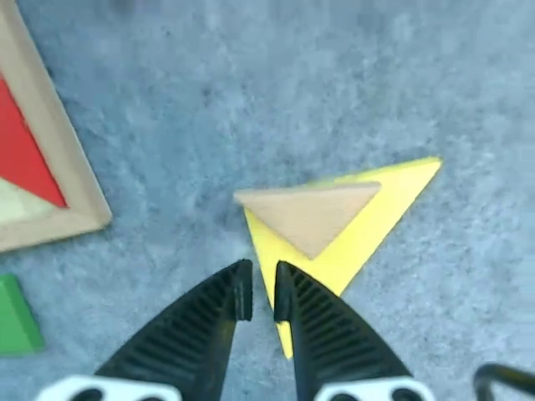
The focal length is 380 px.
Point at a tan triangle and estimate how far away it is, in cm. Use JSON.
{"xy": [310, 214], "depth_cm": 12.9}
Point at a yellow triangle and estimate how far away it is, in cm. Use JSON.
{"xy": [368, 225], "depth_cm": 13.6}
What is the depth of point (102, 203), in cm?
14.1
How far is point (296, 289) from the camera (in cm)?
11.0
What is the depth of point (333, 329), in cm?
9.4
